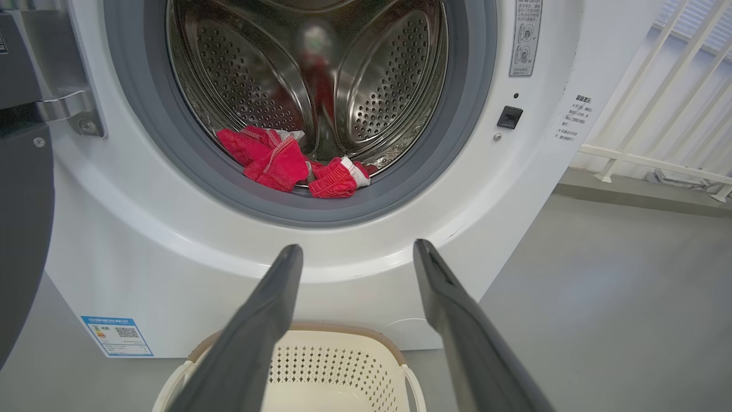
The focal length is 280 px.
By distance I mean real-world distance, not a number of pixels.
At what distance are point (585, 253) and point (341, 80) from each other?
3.108 feet

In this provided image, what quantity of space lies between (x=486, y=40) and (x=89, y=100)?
0.329 m

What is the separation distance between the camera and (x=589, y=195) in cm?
124.4

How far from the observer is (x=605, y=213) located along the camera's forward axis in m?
1.165

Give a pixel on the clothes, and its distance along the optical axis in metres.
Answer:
[274,159], 0.330 metres

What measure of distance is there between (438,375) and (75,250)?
540 mm

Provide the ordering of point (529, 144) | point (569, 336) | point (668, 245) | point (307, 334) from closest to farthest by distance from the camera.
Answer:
point (529, 144) < point (307, 334) < point (569, 336) < point (668, 245)

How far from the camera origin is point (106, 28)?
0.610 feet

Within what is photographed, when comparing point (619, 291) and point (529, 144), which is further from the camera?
point (619, 291)

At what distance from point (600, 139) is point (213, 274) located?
161.1cm

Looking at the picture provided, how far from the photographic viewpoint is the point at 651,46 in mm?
989

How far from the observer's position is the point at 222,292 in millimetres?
336

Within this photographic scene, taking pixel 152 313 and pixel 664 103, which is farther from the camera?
pixel 664 103

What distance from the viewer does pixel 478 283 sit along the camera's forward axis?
405 mm

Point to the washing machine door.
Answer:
[22, 228]

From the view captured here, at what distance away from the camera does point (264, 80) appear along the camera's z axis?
467 mm

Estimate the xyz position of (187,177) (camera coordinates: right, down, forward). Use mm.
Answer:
(-174, -22, 267)

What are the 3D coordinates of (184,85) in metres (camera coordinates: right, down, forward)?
(-0.172, -0.110, 0.257)

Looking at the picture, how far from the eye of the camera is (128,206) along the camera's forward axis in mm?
262
